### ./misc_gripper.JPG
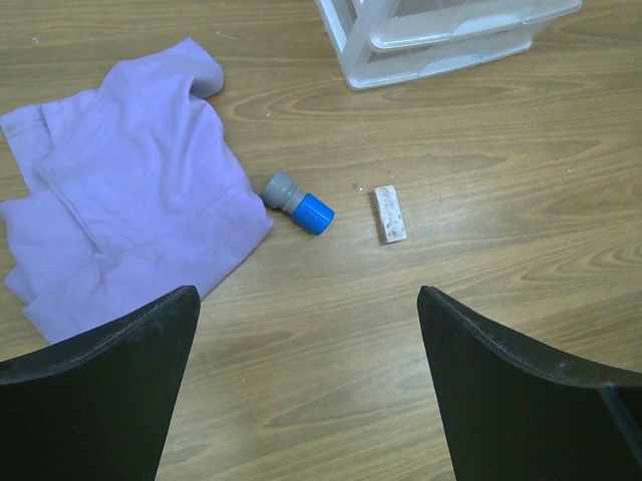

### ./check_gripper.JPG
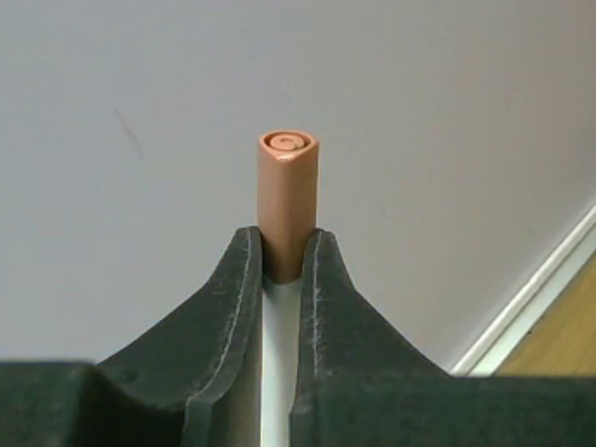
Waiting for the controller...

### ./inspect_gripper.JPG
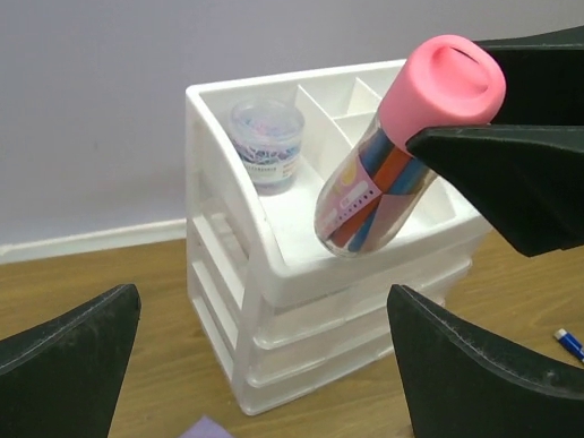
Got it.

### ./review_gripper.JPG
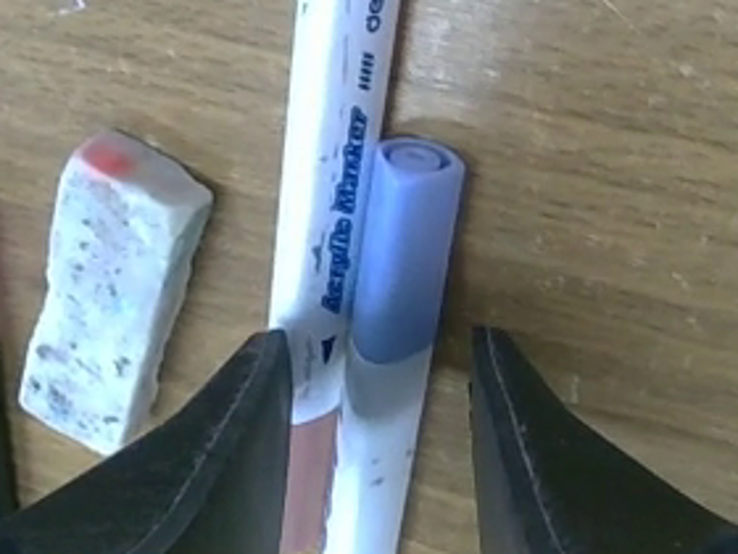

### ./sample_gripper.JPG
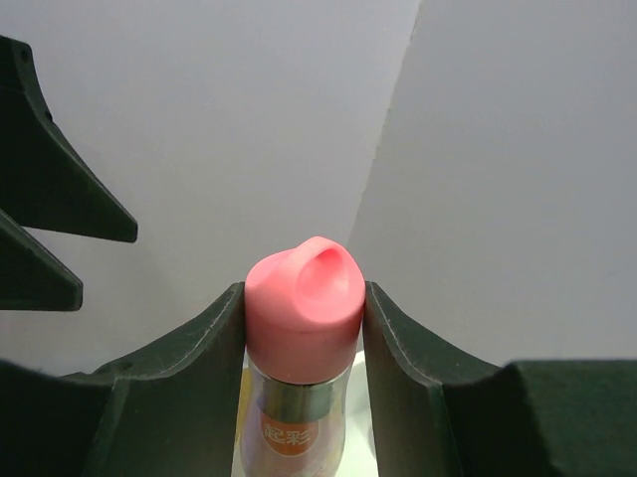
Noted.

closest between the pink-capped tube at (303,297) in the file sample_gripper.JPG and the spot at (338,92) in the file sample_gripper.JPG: The pink-capped tube at (303,297) in the file sample_gripper.JPG
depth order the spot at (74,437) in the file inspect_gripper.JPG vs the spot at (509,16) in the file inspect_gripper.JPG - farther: The spot at (509,16) in the file inspect_gripper.JPG
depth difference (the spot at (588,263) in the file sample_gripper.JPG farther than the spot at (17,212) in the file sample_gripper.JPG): 121 millimetres
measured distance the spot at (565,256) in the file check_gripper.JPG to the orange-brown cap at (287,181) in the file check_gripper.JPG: 507 millimetres
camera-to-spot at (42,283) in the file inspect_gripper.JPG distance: 501 millimetres
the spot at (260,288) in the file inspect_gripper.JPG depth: 298 millimetres
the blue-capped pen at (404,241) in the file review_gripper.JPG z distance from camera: 138 millimetres
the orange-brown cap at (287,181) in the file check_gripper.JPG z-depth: 134 millimetres
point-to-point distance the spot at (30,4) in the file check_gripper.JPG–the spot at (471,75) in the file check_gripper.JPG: 293 millimetres
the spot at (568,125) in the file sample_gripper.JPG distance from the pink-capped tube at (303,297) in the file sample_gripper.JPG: 354 millimetres
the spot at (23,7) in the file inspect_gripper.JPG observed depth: 379 millimetres
